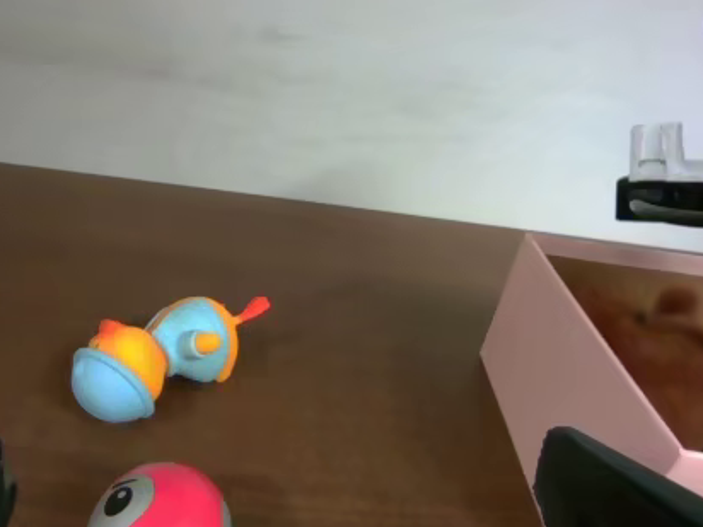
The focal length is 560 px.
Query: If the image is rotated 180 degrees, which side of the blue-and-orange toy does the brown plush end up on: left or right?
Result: left
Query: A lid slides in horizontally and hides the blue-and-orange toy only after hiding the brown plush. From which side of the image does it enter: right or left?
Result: right
